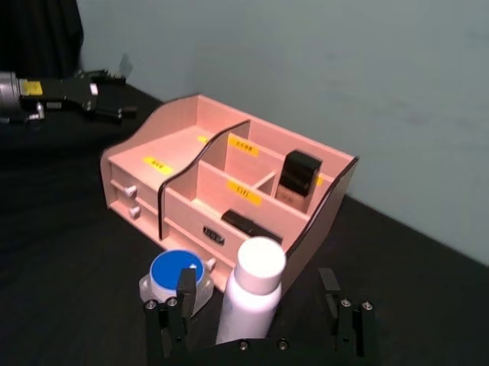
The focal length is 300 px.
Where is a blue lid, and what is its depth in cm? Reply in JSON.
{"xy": [166, 266], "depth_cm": 30.5}
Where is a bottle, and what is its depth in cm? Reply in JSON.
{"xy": [254, 287], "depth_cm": 21.0}
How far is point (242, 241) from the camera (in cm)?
30.6
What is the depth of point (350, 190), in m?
0.568
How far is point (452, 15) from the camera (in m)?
0.384
